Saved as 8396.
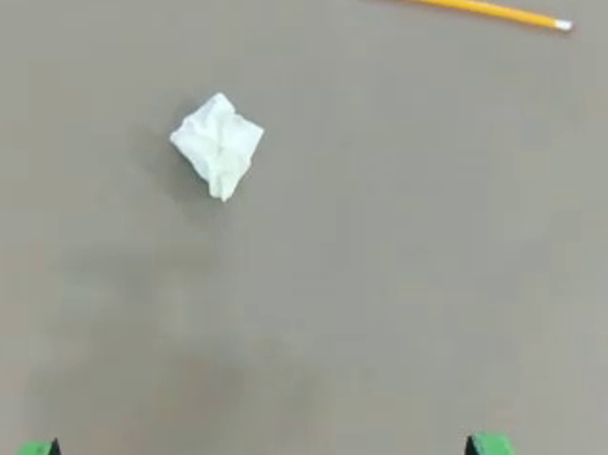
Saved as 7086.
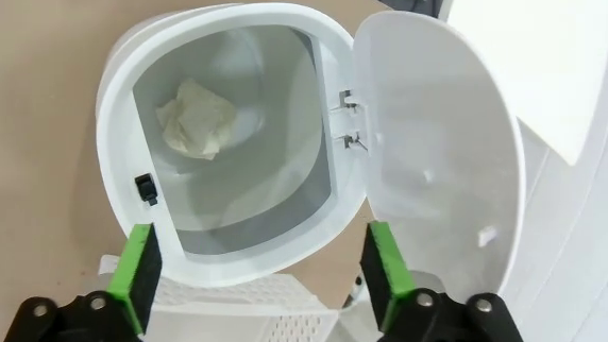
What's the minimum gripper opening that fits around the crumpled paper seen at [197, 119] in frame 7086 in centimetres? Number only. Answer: 5.2
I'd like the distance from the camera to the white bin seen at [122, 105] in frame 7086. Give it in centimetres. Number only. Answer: 14.4
